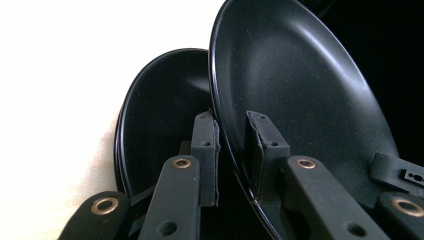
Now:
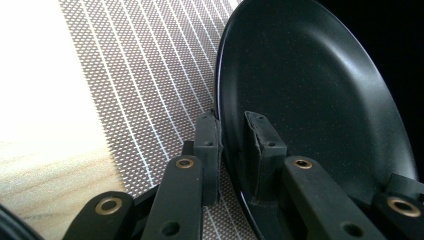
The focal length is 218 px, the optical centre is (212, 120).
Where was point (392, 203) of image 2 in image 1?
on the gripper
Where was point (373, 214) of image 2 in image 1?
on the gripper
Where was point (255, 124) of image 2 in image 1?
on the gripper
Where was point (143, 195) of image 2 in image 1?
on the gripper
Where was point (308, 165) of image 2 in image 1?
on the gripper
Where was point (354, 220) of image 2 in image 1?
on the gripper
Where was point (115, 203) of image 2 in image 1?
on the gripper
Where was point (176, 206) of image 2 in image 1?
on the gripper
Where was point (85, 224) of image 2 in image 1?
on the gripper
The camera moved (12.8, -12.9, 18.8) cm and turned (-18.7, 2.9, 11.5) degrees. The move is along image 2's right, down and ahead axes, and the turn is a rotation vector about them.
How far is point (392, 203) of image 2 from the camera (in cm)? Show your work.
Same point in image 1: it moves with the camera, so can't triangulate
Depth ≈ 5.7 cm
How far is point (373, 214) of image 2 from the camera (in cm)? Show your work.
Same point in image 1: it moves with the camera, so can't triangulate
Depth ≈ 5.7 cm
